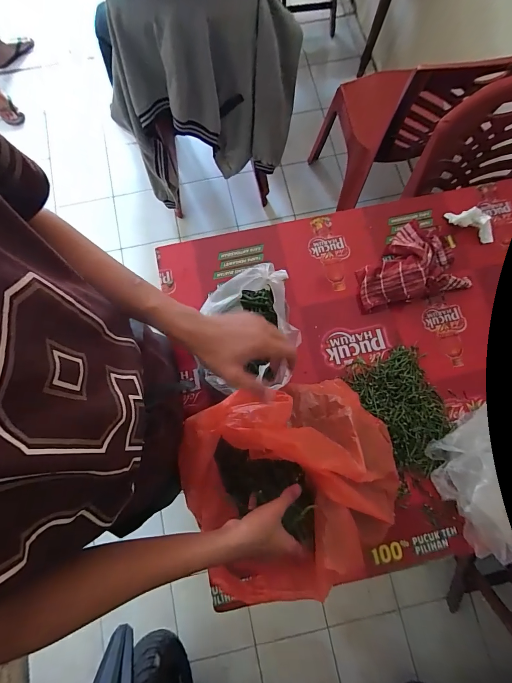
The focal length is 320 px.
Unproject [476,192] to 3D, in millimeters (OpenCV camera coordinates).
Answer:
(557, -377, 801)

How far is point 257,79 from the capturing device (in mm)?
1049

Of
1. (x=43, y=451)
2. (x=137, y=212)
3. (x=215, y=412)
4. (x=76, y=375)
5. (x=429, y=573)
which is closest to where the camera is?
(x=43, y=451)

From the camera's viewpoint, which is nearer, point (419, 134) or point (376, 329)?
point (376, 329)

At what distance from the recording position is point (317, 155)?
1610mm

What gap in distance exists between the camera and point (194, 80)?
99.6cm

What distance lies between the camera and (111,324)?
14.28 inches

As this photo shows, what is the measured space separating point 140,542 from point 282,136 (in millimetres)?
1312

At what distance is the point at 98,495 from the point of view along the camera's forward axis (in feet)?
1.034

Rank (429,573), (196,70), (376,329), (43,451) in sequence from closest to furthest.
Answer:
(43,451)
(376,329)
(196,70)
(429,573)

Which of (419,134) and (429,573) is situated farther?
(429,573)

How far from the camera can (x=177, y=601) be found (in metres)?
1.339

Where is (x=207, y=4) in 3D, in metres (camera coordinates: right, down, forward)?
(-0.118, -0.823, 0.773)

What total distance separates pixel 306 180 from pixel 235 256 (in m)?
1.211

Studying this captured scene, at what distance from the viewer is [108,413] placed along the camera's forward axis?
299 millimetres

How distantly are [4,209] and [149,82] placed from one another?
43.43 inches

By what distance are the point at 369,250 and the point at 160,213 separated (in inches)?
52.00

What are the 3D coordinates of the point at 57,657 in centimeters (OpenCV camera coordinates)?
(-83.1, 132.6, 132.8)

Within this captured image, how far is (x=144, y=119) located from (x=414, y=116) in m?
0.836

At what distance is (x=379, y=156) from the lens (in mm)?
1196

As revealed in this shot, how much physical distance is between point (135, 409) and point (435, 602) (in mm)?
1664

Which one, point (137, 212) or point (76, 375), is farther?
point (137, 212)

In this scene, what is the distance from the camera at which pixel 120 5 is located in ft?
2.772
